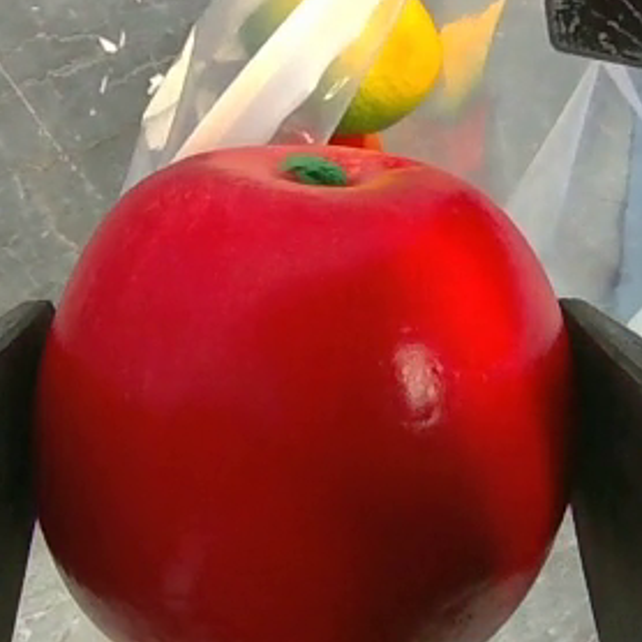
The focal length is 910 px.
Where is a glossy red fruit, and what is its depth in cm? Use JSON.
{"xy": [308, 382], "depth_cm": 10.0}
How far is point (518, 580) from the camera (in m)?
0.110
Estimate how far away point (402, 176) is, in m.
0.127
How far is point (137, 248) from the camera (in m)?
0.114
